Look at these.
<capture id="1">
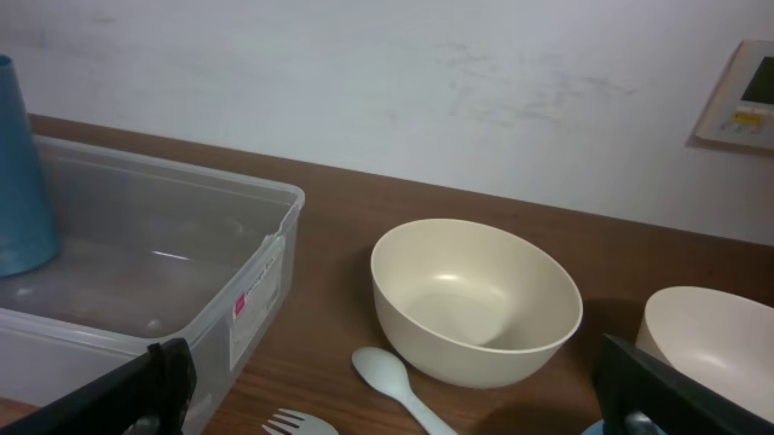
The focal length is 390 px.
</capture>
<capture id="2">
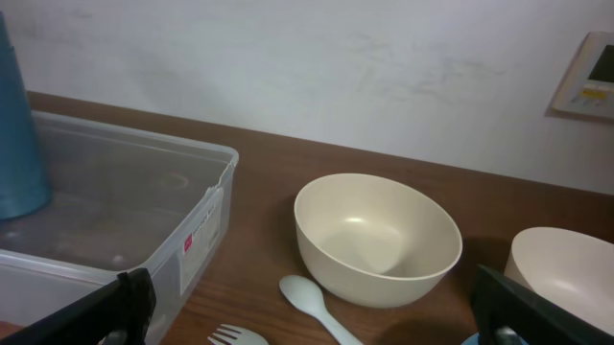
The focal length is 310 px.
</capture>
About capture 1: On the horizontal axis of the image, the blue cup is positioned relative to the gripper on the left.
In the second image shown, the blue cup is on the left.
